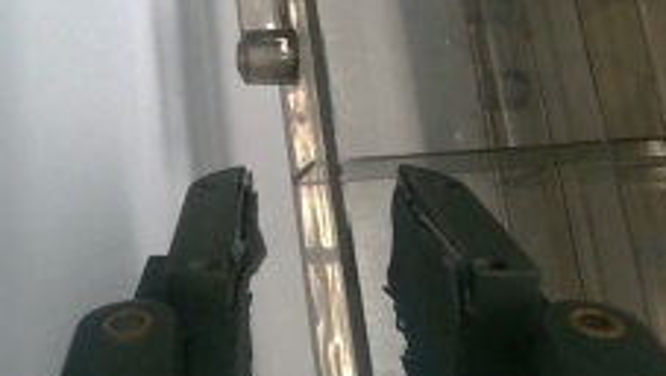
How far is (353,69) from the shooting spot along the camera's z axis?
7.36 inches

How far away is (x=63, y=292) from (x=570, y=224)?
5.40 inches

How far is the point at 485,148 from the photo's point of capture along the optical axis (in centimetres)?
19.4

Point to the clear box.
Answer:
(555,54)

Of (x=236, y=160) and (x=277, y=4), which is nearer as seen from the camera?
(x=277, y=4)

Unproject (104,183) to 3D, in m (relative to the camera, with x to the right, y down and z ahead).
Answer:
(-0.058, -0.001, 0.157)

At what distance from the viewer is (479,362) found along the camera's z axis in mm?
78

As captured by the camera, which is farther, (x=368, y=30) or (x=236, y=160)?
(x=368, y=30)

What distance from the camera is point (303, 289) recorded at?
16.9 centimetres

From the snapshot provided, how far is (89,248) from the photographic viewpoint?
15.3 centimetres

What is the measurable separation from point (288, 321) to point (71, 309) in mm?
55

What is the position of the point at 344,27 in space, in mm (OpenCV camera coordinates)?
(3, -47, 189)

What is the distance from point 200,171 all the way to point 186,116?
16 mm

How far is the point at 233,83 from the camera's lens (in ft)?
0.570

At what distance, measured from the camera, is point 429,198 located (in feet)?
0.311

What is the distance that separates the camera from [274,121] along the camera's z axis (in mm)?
176

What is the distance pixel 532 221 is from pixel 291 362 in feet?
0.256

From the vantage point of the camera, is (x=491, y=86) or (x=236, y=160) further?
(x=491, y=86)
